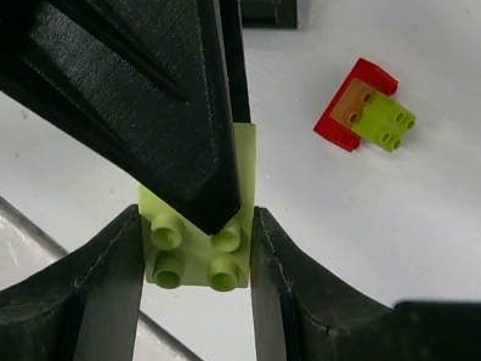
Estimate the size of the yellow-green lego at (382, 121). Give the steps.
Real span ≈ 3.6 cm
Edges: (363, 109), (404, 136)
Span in the image = √((404 − 363)² + (136 − 109)²) = 49 px
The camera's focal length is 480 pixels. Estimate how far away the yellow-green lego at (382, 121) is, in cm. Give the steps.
Depth = focal length × real span / span in the image = 480 × 3.6 / 49 = 35.3 cm
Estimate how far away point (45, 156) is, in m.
0.449
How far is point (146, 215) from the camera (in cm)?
13.4
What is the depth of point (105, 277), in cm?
9.4
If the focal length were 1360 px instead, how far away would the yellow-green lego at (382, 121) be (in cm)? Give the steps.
Depth = focal length × real span / span in the image = 1360 × 3.6 / 49 = 99.9 cm
